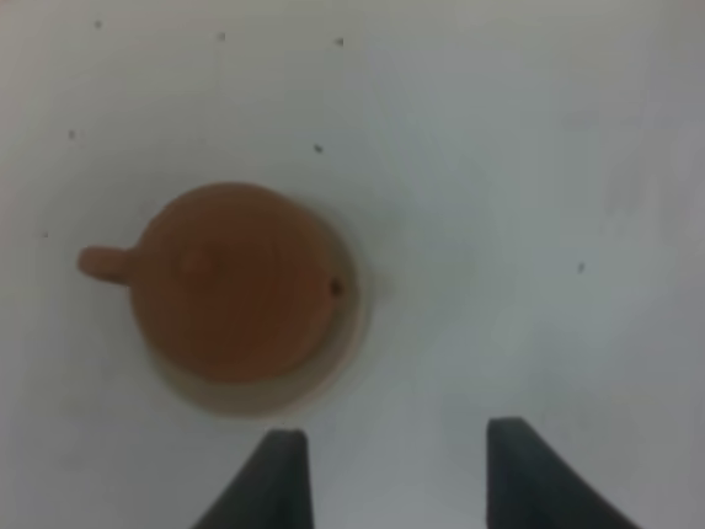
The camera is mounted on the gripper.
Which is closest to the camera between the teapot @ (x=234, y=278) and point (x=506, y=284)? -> The teapot @ (x=234, y=278).
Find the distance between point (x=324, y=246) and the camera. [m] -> ~0.370 meters.
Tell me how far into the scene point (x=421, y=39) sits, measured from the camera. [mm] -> ~397 millimeters.
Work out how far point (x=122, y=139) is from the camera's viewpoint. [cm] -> ~40.7 centimeters.
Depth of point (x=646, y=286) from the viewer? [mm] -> ~340 millimeters.
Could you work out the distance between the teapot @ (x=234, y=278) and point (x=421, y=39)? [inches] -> ~6.9 inches.
